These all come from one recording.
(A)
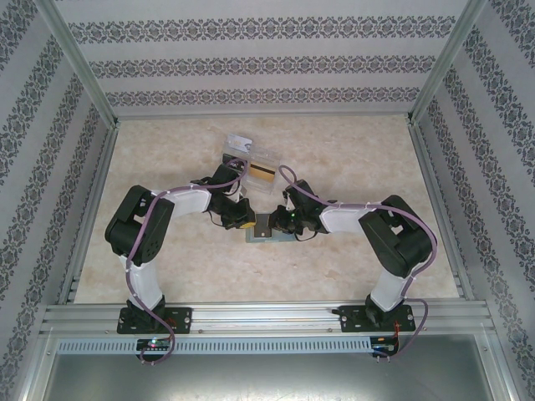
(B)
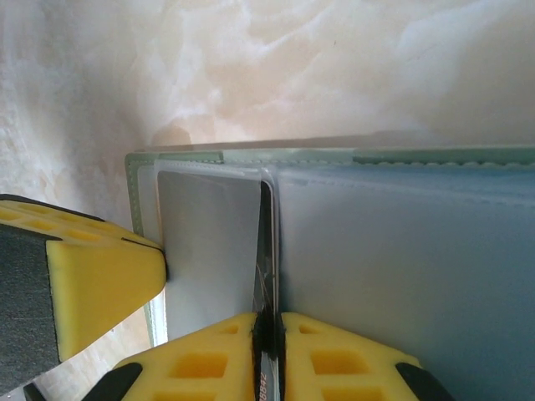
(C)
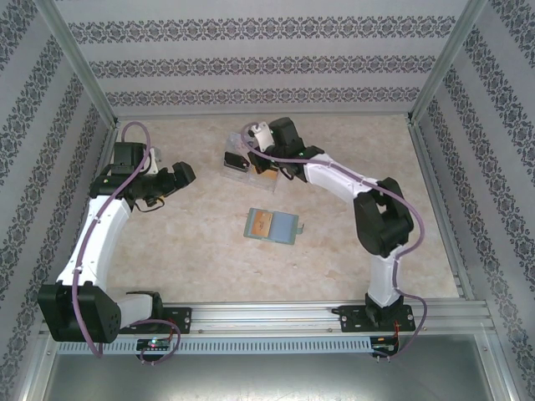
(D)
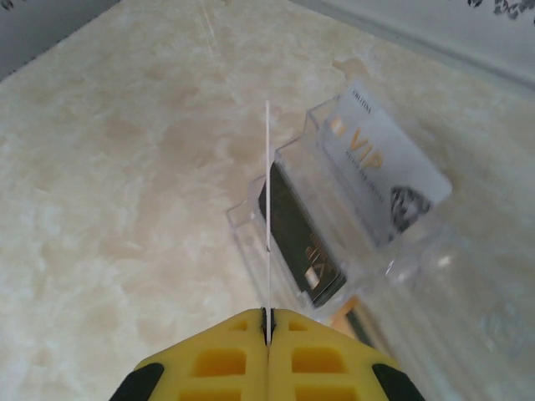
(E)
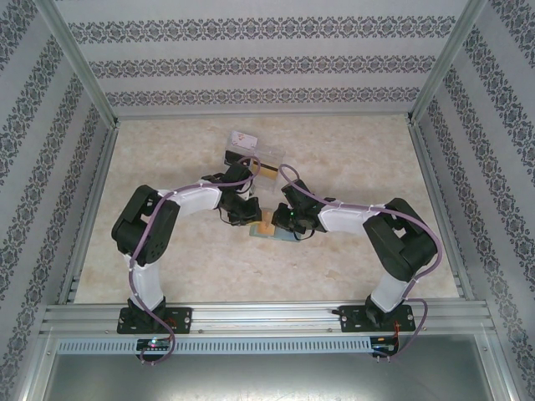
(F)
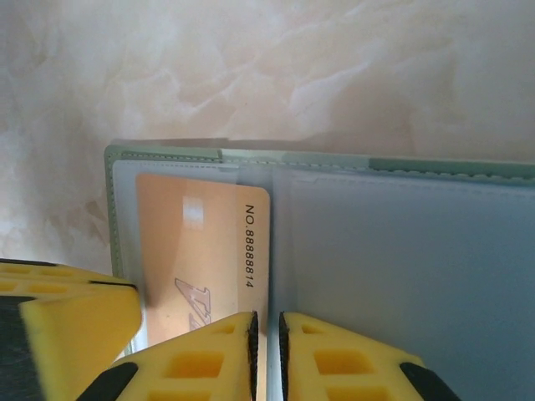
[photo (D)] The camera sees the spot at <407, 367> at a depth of 213 millimeters.
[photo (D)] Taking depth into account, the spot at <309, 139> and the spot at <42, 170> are 300 millimeters apart.
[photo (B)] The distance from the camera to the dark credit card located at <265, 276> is 95 millimeters.
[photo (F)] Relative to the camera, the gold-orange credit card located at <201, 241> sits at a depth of 106 millimeters.
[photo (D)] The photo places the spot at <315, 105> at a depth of 330 millimeters.
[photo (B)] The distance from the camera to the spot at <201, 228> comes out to 113 millimeters.
